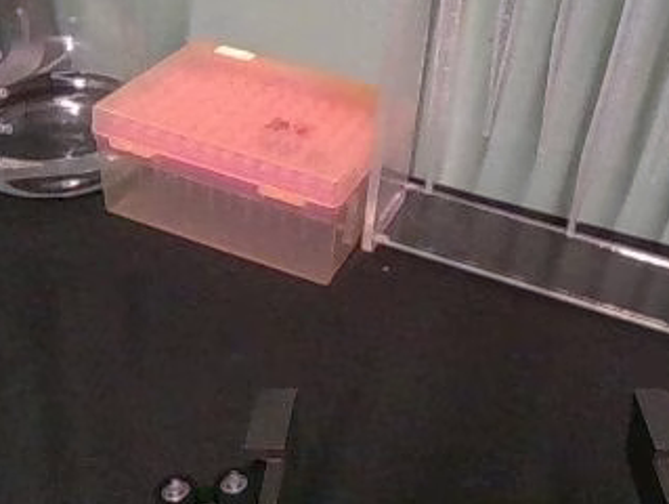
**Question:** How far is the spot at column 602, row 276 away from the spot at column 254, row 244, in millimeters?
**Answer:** It comes to 156 mm.

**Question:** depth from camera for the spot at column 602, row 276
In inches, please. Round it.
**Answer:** The spot at column 602, row 276 sits about 14 in away.

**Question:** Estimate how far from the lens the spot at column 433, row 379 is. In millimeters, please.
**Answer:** Maybe 318 mm.

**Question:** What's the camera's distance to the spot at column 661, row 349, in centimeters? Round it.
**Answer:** Approximately 33 cm.

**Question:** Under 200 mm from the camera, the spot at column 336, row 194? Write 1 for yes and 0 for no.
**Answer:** 0

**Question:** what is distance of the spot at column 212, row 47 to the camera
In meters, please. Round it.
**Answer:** Roughly 0.40 m.

